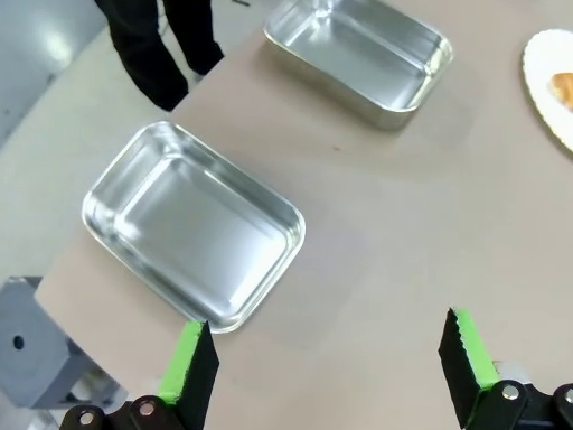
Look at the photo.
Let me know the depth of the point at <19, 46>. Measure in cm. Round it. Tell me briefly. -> The point at <19, 46> appears at a camera distance of 158 centimeters.
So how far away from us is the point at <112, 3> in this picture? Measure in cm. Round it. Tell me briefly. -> In camera coordinates, the point at <112, 3> has a depth of 79 centimeters.
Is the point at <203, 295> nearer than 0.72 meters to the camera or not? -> Yes
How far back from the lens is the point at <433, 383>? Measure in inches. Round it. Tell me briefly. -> The distance from the camera to the point at <433, 383> is 14 inches.
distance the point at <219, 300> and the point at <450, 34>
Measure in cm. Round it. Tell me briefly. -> The point at <219, 300> and the point at <450, 34> sit about 43 centimeters from each other.
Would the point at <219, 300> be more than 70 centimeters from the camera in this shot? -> No
